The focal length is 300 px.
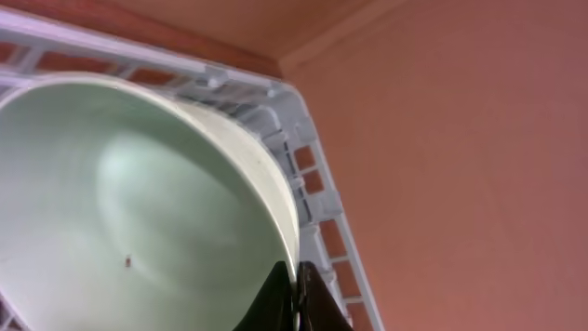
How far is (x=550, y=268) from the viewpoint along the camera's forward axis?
0.384 m

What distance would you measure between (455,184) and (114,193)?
42.9 cm

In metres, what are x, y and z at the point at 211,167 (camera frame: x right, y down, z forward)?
(-0.035, 0.001, 0.129)

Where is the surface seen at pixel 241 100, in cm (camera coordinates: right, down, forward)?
(-5.8, -7.2, 33.5)

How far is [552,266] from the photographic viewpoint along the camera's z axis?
0.383 metres

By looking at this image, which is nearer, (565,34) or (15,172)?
(15,172)

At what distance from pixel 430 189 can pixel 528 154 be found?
0.128 meters

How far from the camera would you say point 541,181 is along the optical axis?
38.4 centimetres

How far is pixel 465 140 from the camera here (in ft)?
1.391

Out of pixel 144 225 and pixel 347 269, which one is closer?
pixel 144 225

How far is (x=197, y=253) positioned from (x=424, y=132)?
398mm

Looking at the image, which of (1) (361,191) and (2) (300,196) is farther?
(1) (361,191)

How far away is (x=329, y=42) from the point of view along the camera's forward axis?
51.6cm

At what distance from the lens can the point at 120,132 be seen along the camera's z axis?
0.124 metres

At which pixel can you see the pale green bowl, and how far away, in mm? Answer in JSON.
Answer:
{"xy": [138, 212], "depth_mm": 145}

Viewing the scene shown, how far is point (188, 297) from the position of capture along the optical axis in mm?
145

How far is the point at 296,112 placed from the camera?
368 millimetres

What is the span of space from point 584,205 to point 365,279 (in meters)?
0.285
